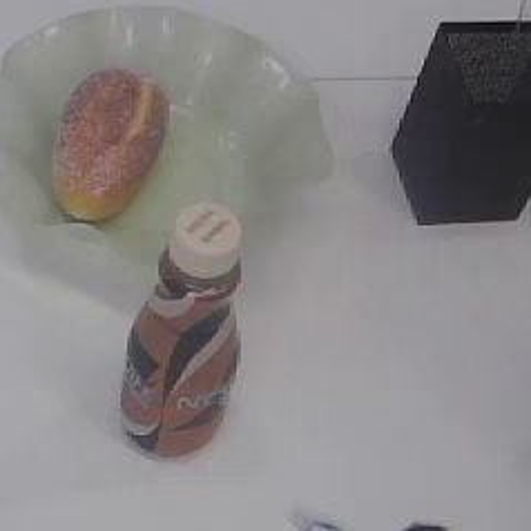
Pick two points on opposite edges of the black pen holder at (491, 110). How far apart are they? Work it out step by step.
Physical size: about 12.8 cm
Edge pixels: (449, 221), (526, 23)
Apparent size = sqrt((526 - 449)^2 + (221 - 23)^2) = 212 px
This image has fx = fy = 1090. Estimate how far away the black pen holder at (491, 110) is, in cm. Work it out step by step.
Distance = focal length * physical size / apparent size = 1090 * 12.8 / 212 = 65.8 cm
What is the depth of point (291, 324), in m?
0.659
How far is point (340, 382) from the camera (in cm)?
63.9
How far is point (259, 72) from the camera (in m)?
0.725
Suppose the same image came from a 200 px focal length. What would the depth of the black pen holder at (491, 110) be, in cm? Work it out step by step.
Distance = focal length * physical size / apparent size = 200 * 12.8 / 212 = 12.1 cm
